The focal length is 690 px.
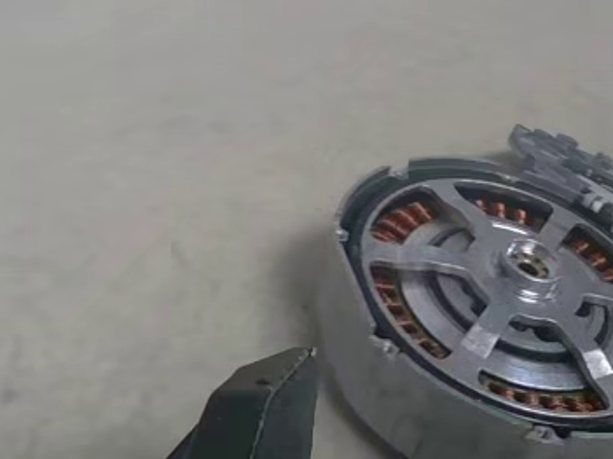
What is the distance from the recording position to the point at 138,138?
191 millimetres

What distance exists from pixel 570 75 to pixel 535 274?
189mm

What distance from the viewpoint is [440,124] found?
23.1cm

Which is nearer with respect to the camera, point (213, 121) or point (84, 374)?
point (84, 374)

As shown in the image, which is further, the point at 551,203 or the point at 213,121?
the point at 213,121

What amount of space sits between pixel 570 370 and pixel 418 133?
0.387 ft

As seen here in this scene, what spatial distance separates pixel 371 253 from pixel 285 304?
27 mm

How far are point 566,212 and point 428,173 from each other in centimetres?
3.5

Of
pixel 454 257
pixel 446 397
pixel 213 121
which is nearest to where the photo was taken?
pixel 446 397

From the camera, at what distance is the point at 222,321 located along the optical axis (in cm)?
14.4

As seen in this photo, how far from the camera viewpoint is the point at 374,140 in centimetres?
21.4

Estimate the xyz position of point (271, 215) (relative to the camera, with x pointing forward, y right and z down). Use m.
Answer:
(0.176, -0.008, -0.003)

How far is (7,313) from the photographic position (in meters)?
0.14

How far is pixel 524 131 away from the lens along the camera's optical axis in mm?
202

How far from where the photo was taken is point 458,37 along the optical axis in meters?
0.30

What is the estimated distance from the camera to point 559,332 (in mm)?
127

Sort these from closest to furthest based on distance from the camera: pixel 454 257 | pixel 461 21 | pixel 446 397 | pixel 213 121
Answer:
pixel 446 397
pixel 454 257
pixel 213 121
pixel 461 21

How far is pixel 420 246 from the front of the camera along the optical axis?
14.0cm

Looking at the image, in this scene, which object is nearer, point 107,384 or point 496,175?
point 107,384

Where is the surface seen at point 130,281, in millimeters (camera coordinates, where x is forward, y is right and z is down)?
(149, -36, 11)

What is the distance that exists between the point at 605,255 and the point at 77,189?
0.408ft

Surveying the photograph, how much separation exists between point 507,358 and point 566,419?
0.02 metres

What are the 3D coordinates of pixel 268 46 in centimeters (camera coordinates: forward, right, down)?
(25.1, -1.2, -6.3)
